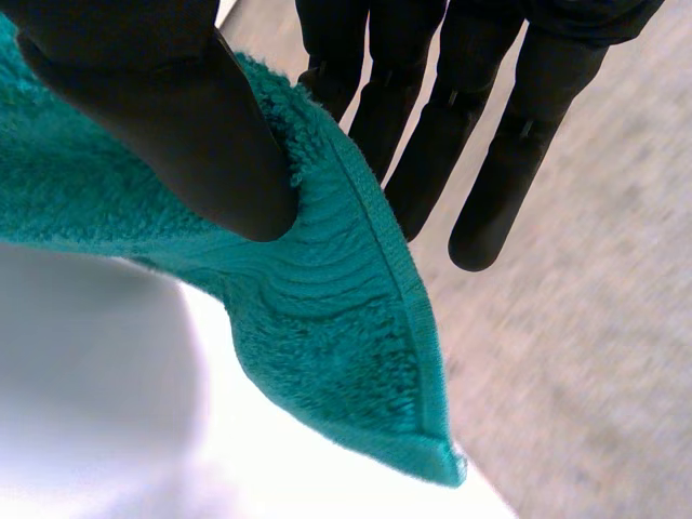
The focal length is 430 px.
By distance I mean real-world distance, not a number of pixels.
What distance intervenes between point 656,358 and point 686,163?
23.3 cm

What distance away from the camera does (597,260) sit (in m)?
0.536

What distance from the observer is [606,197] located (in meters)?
0.535

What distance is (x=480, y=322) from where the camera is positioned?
1.974ft

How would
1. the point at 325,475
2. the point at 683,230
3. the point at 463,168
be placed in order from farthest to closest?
the point at 463,168, the point at 683,230, the point at 325,475

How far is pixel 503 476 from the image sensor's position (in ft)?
1.892

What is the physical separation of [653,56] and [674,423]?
1.447 feet

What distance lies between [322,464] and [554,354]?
0.343 meters

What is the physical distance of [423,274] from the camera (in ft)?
2.117

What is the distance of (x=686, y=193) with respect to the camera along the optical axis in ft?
1.632

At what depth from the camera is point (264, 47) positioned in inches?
32.24

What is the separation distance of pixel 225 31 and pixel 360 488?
87.0 centimetres

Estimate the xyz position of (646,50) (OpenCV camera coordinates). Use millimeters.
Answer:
(377, -255, 523)

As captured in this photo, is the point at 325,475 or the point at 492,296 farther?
the point at 492,296

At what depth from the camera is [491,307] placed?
0.595 meters

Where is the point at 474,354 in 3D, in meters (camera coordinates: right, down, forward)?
(0.187, 0.139, 0.604)

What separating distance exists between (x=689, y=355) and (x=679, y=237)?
0.137 metres

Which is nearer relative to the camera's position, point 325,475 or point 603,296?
point 325,475

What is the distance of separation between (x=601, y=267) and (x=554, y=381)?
0.520 ft

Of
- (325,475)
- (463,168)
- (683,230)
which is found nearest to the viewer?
(325,475)

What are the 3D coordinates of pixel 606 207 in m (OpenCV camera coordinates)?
(0.334, -0.062, 0.535)

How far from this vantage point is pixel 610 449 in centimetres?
51.9

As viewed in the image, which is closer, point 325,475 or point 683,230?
point 325,475
